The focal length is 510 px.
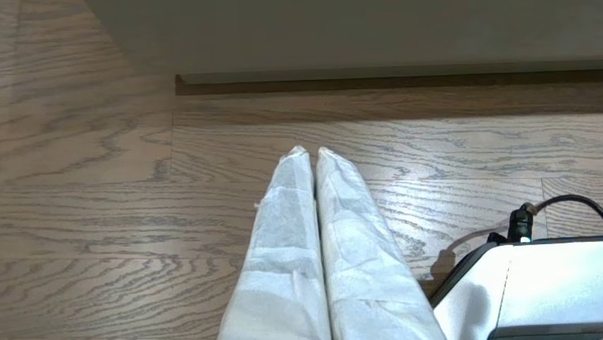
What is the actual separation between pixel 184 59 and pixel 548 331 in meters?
0.599

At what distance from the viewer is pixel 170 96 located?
2.958 feet

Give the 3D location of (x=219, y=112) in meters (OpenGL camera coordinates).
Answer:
(-0.144, 0.099, -0.895)

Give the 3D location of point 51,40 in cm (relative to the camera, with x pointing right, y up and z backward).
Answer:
(-46.3, 23.9, -93.0)

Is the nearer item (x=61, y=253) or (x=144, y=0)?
(x=144, y=0)

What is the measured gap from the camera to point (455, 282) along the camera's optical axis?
0.595 meters

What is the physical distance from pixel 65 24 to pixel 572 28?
0.834 metres

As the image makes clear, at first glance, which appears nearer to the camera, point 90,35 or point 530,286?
point 530,286

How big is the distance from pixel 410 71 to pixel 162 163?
1.442 ft

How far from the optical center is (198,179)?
2.840ft

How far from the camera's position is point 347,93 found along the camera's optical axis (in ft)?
2.964

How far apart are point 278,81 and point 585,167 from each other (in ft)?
1.730

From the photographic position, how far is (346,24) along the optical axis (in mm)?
682

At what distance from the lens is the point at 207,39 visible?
70.5 cm

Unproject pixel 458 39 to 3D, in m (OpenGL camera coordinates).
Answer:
(0.217, 0.180, -0.736)

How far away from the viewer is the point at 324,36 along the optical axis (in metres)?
0.713

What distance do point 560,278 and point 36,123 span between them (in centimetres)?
84.6

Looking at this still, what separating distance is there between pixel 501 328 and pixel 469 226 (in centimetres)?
28.9

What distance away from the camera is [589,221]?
0.853 meters

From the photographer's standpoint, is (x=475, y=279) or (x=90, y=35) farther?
(x=90, y=35)

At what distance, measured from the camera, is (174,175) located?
2.845ft
